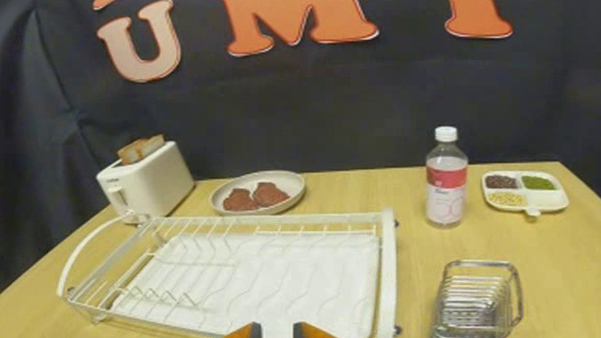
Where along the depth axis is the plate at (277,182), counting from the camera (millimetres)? around 695 millimetres
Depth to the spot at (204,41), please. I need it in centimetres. around 69.6 centimetres
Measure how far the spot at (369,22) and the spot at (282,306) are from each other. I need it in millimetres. around 552 millimetres
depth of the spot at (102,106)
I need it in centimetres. around 83.3 centimetres
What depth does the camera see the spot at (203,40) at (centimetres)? around 69.5 centimetres
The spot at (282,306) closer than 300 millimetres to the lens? nope
